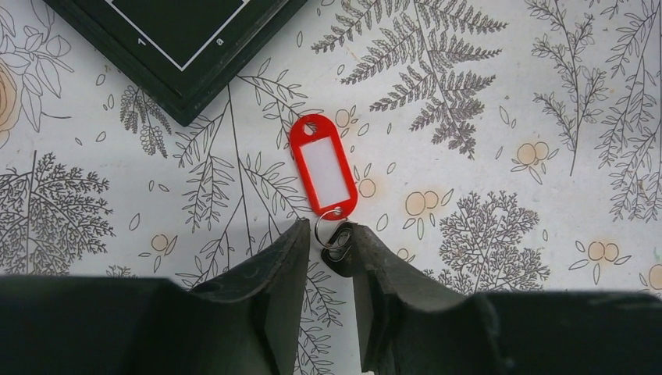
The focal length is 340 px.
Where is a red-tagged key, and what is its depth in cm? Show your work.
Position in the image: (315, 144)
Opposite edges: (307, 116), (339, 218)
Size in the image = sqrt((339 - 307)**2 + (218 - 116)**2) = 107 px
Actual size ~ 4.9 cm
Distance = focal length * actual size / size in the image = 340 * 4.9 / 107 = 15.6 cm
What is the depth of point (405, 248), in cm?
15.8
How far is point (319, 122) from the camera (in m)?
0.152
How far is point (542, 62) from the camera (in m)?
0.160
